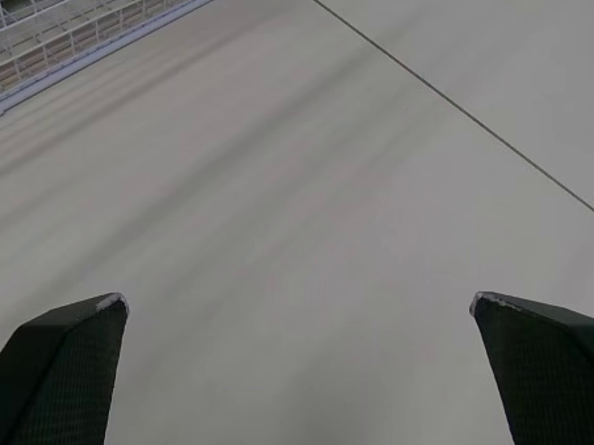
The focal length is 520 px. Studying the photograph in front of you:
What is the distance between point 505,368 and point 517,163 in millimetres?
194

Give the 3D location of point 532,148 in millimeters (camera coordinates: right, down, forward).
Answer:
(120, -37, 274)

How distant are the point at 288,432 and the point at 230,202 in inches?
3.65

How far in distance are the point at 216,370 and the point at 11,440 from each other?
11.6 cm

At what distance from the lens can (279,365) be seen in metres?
0.174

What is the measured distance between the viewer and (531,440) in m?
0.084

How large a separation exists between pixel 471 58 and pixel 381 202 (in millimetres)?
122

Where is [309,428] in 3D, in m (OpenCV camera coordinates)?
(0.004, 0.067, 0.163)

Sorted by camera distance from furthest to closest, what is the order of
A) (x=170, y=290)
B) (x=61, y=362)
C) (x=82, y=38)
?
(x=82, y=38)
(x=170, y=290)
(x=61, y=362)

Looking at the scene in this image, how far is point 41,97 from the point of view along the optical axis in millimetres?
210

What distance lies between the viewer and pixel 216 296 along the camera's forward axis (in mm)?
185

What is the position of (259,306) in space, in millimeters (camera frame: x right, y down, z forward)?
(-14, 31, 186)

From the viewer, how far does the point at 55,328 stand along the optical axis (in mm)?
71

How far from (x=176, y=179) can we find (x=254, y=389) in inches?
3.58

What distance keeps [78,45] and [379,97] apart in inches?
5.70

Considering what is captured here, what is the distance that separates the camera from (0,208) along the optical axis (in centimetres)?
18.2

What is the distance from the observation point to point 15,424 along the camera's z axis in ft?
0.183

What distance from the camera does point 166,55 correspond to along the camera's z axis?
23.9cm

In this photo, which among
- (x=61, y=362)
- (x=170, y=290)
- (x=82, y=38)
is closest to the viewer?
(x=61, y=362)

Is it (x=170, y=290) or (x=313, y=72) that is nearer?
(x=170, y=290)

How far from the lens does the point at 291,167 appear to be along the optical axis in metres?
0.227

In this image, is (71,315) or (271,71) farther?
(271,71)

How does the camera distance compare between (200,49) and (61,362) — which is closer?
(61,362)
